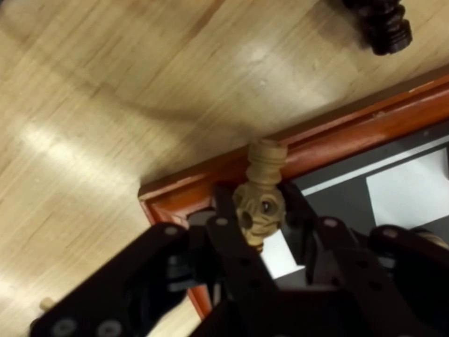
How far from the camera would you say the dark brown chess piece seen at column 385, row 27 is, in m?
0.14 m

